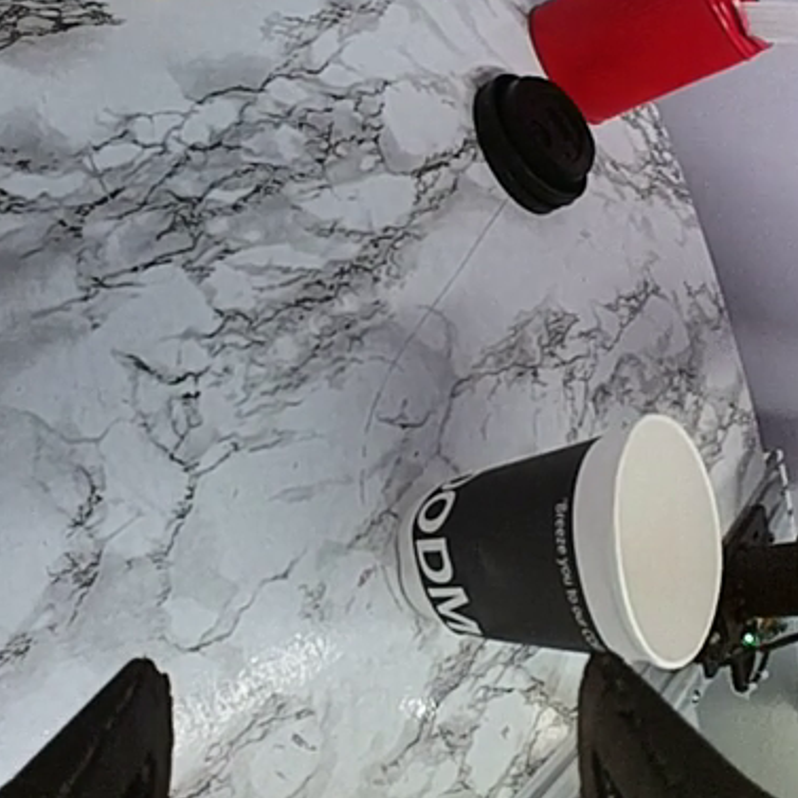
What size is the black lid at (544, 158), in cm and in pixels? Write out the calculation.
Physical span ≈ 8.7 cm
Endpoints: (503, 75), (568, 204)
Span in pixels = √((568 - 503)² + (204 - 75)²) = 144 px
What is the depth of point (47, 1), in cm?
23.3
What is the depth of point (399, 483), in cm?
29.3
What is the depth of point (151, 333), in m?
0.235
